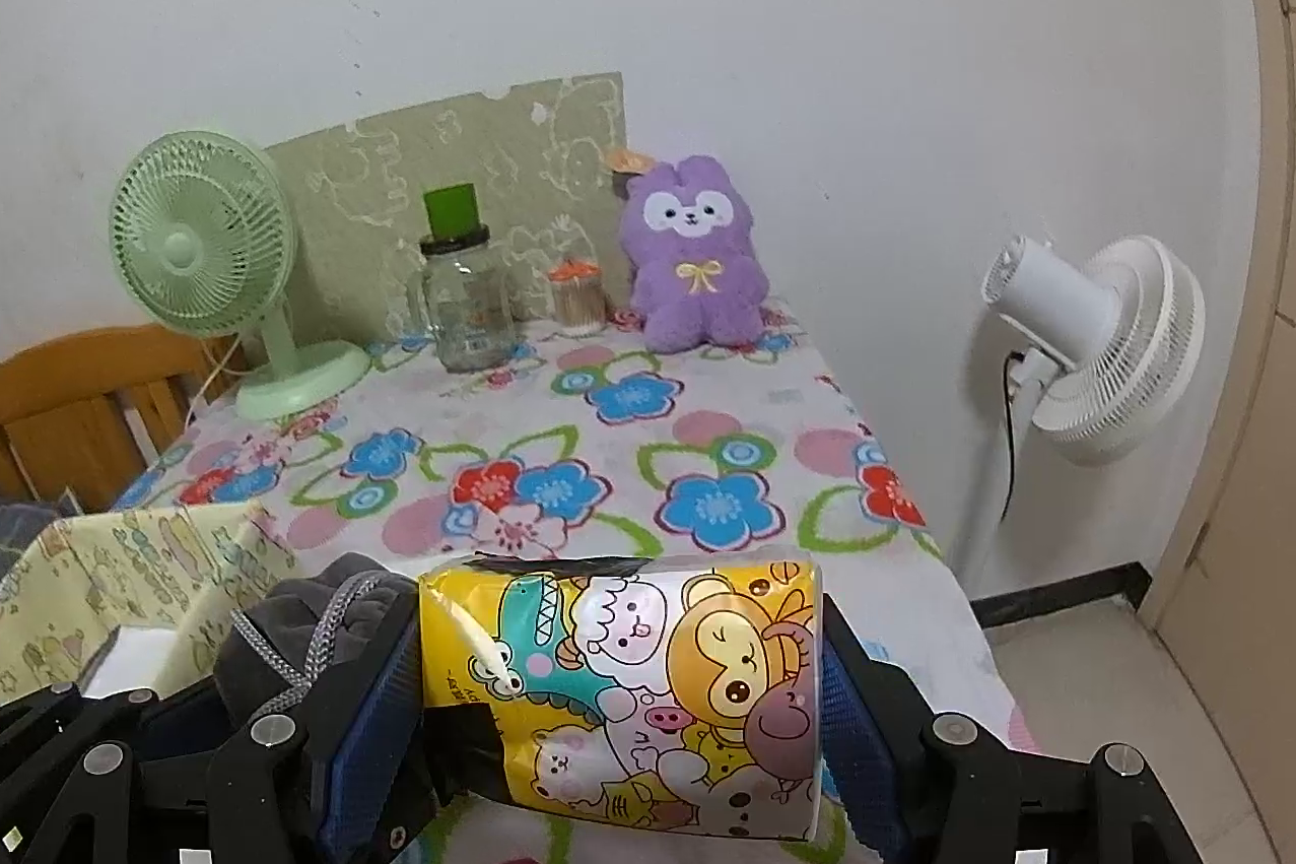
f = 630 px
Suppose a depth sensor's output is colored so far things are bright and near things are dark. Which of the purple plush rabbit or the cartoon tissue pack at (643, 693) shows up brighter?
The purple plush rabbit
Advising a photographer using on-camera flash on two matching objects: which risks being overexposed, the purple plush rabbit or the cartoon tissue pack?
The cartoon tissue pack
